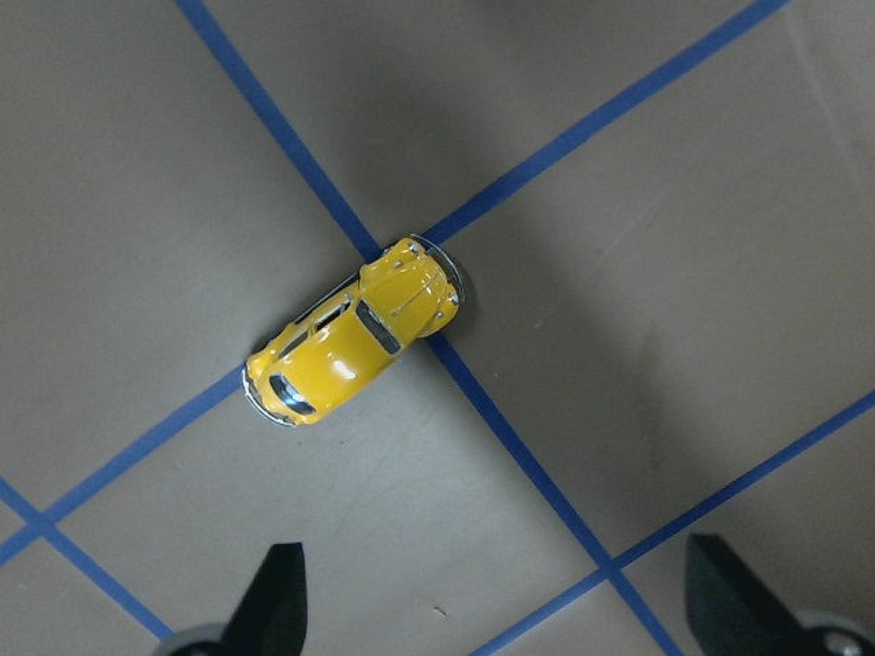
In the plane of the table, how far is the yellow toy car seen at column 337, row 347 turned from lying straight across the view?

34°.

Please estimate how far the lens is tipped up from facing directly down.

16°.

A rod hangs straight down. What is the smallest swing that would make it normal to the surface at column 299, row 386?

23°.

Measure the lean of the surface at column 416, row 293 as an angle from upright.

68°.

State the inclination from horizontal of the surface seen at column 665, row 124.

0°.

